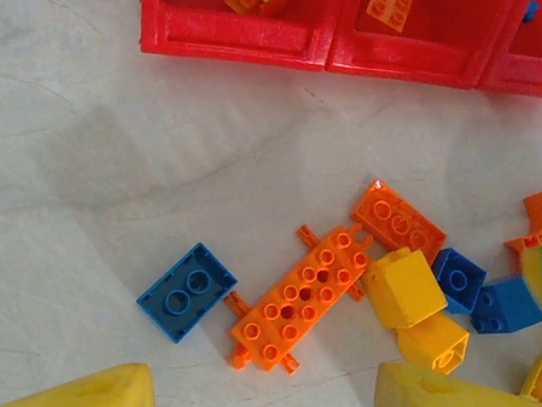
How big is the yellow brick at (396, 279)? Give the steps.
True size ≈ 4.3 cm
Endpoints: (385, 256), (419, 322)
Size in the image = sqrt((419 - 385)^2 + (322 - 256)^2) = 74 px
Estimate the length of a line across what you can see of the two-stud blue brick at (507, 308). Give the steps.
True size ≈ 3.2 cm
Endpoints: (497, 281), (516, 330)
Size in the image = sqrt((516 - 497)^2 + (330 - 281)^2) = 53 px
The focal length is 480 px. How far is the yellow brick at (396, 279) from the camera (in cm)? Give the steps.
Distance = focal length * true size / size in the image = 480 * 4.3 / 74 = 27.9 cm
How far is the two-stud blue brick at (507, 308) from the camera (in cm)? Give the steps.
Distance = focal length * true size / size in the image = 480 * 3.2 / 53 = 29.0 cm
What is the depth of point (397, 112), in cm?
36.0
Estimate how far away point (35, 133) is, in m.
0.281
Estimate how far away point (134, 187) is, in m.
0.289
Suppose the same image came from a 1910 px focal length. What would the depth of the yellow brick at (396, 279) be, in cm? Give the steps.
Distance = focal length * true size / size in the image = 1910 * 4.3 / 74 = 111.0 cm
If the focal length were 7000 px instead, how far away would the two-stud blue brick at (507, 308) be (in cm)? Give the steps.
Distance = focal length * true size / size in the image = 7000 * 3.2 / 53 = 422.6 cm
